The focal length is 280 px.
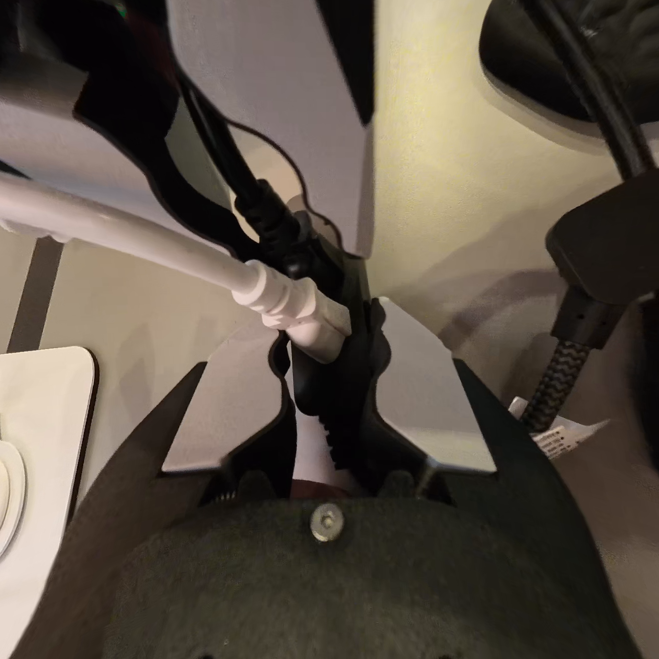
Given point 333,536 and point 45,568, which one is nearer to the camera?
point 333,536

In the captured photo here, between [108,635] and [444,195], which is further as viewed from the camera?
[444,195]

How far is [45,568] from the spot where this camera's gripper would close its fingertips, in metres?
0.245

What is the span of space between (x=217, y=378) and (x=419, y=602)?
0.226 feet

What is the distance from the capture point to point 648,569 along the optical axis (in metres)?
0.094

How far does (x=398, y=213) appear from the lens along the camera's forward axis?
15.8 centimetres

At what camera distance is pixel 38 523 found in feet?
0.612

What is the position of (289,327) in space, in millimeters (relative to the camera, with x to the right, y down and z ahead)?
(-15, -1, 104)

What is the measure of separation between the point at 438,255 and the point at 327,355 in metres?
0.081

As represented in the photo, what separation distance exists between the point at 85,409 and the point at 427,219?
0.854 feet

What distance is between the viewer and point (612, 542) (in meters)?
0.099

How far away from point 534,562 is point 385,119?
0.215 metres

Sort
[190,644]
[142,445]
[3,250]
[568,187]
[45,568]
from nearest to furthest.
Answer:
[190,644], [142,445], [568,187], [45,568], [3,250]

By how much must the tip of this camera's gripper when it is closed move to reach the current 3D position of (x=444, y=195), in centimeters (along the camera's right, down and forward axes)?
(6.3, -6.2, 0.9)

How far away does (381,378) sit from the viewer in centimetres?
8.4

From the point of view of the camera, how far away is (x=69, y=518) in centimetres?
18.5

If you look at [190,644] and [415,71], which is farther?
[415,71]

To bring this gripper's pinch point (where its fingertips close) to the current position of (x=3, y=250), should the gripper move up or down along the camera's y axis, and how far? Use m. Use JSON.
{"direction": "up", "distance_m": 0.076}

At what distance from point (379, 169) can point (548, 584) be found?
0.186m

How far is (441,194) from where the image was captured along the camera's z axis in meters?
0.152

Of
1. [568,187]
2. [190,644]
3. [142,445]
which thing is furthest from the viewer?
[568,187]

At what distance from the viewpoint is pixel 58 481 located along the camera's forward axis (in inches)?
7.46

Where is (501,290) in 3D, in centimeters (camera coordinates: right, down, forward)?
(8.1, -1.8, 13.1)

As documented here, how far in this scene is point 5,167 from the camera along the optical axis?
0.203ft

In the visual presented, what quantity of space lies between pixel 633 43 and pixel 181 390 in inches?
8.99

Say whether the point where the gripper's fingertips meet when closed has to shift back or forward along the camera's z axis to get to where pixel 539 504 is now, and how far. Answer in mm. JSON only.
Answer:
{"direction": "back", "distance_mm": 88}

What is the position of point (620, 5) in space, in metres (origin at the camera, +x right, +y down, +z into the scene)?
(0.132, -0.146, 0.125)
